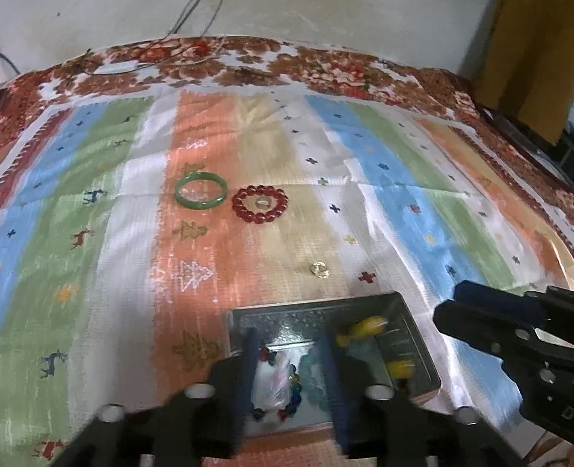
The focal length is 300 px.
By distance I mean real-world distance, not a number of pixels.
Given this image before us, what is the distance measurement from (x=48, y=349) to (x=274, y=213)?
30.4 centimetres

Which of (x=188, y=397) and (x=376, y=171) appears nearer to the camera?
(x=188, y=397)

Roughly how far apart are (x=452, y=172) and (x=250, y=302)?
55.9 centimetres

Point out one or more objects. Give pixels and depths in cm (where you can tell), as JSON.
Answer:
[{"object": "red bead bracelet", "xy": [260, 204]}, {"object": "pale bead bracelet", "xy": [313, 379]}, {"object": "bed", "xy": [385, 179], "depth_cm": 48.0}, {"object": "green bangle", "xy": [200, 189]}, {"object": "metal tin", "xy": [399, 306], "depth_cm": 21.9}]

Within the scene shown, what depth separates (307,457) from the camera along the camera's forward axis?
176 millimetres

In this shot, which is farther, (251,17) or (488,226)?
(251,17)

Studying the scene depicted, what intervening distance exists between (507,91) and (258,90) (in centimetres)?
102.6

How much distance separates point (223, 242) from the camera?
328mm

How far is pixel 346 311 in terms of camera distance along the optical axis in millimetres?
227

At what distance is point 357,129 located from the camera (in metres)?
0.623

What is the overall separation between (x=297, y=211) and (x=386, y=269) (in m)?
0.135

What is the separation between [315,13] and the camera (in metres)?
0.873

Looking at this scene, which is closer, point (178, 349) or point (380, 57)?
point (178, 349)

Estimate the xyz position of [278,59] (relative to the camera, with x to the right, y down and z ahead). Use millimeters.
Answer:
(-30, -579, 855)

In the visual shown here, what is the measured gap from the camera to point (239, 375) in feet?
0.278

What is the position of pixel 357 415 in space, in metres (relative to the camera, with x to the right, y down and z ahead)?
(0.019, 0.047, 0.065)

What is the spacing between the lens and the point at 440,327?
0.126m

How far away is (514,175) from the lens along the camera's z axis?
0.700m
